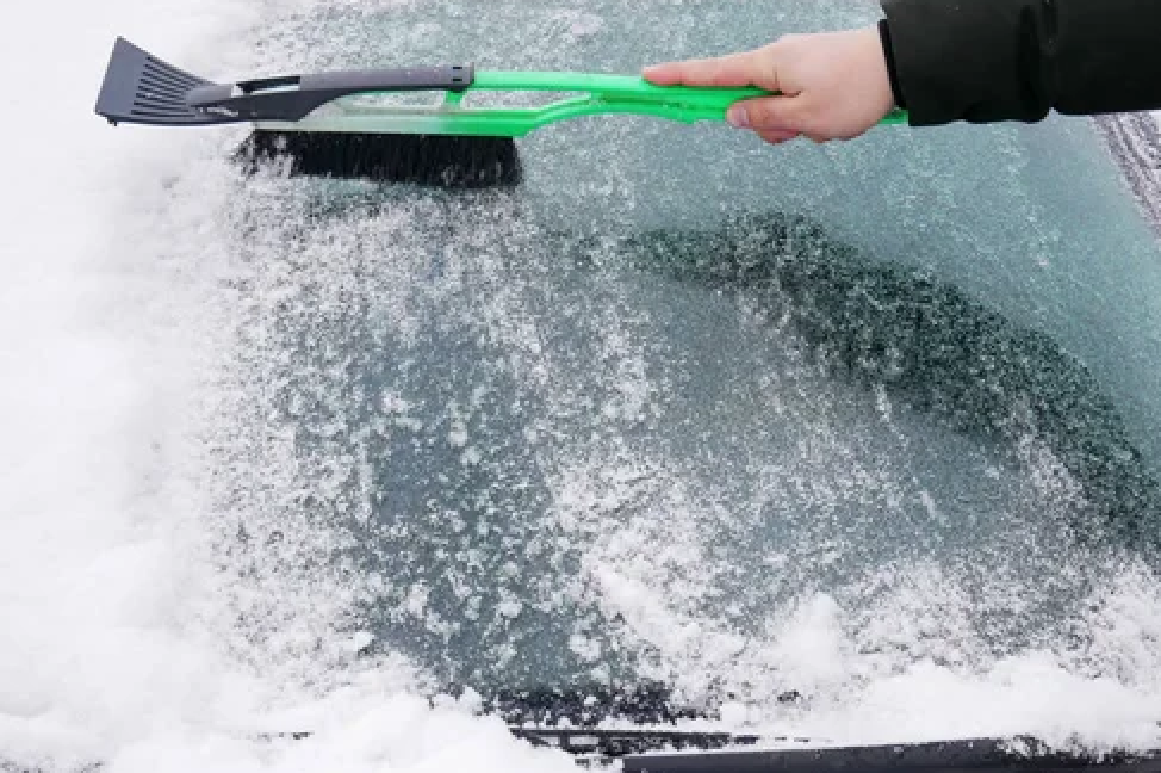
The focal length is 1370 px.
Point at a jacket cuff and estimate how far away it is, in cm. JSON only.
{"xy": [966, 46], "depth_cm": 84.1}
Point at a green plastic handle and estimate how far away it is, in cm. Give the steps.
Location: (537, 115)
Opposite edges: (294, 125), (899, 110)
Size in pixels = sqrt((899 - 294)^2 + (125 - 110)^2) = 605 px
Real size: about 39.4 cm
Distance from the camera = focal length * real size / size in pixels = 1370 * 39.4 / 605 = 89.2 cm
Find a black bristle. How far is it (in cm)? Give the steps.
Location: (389, 158)
Opposite edges: (239, 149), (520, 165)
Size in pixels = sqrt((520 - 239)^2 + (165 - 149)^2) = 281 px
Real size: about 18.5 cm
Distance from the camera = focal length * real size / size in pixels = 1370 * 18.5 / 281 = 90.2 cm
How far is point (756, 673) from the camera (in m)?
0.699
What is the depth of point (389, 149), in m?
0.911
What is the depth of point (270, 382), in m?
0.777
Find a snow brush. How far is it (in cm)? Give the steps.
Location: (389, 132)
Opposite edges: (96, 110), (897, 118)
Size in pixels = sqrt((897 - 96)^2 + (118 - 110)^2) = 801 px
Real size: about 52.7 cm
Distance from the camera = focal length * real size / size in pixels = 1370 * 52.7 / 801 = 90.1 cm
